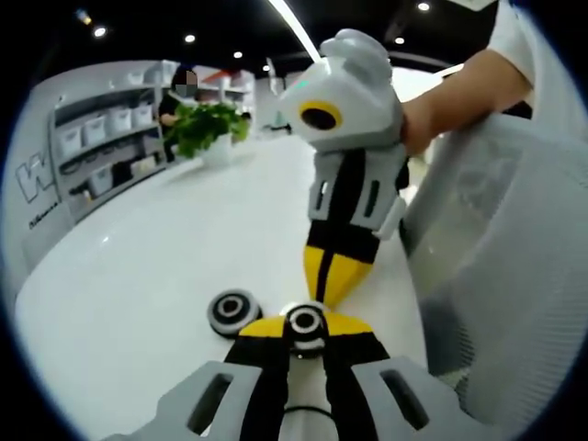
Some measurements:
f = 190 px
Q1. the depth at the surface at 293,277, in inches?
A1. About 7.3 inches

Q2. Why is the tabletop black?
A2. The tabletop isn't black; it's white.

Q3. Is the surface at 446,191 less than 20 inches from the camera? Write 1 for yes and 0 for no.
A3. 1

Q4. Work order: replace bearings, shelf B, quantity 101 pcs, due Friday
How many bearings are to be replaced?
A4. 101 pcs

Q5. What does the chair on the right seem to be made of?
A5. Pale mesh

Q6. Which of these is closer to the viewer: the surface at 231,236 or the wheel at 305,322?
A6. The wheel at 305,322

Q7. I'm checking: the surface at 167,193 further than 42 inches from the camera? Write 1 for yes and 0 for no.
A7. 0

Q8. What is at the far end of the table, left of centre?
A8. A leafy green plant

